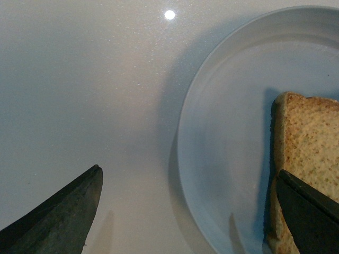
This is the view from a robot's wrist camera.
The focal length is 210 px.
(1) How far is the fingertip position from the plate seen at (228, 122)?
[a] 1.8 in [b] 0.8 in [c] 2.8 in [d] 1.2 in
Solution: c
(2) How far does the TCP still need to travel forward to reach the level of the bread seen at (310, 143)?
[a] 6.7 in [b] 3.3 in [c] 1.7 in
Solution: c
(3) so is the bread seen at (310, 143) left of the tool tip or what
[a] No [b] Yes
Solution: a
